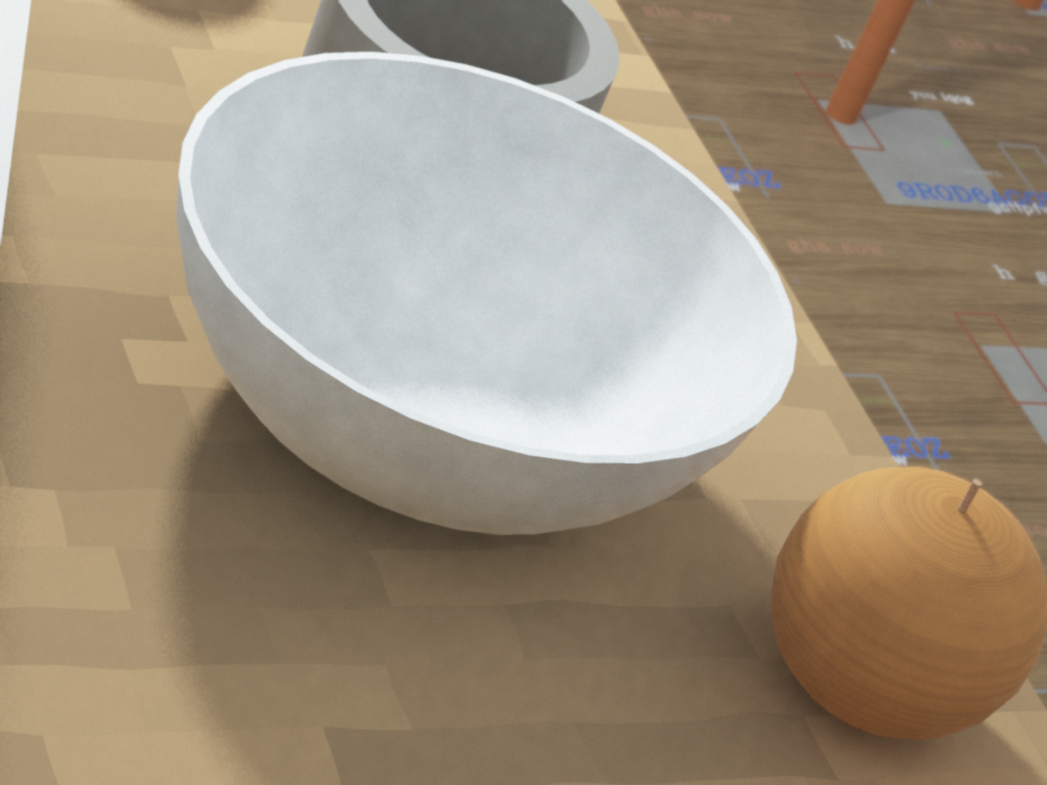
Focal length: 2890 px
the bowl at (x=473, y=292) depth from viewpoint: 34.0 inches
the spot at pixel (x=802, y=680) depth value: 30.3 inches
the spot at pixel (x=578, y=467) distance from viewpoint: 28.6 inches
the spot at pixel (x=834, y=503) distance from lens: 30.1 inches
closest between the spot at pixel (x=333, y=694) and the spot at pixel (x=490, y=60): the spot at pixel (x=333, y=694)
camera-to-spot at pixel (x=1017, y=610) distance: 29.6 inches
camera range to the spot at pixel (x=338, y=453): 29.0 inches
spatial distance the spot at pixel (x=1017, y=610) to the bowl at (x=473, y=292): 7.9 inches
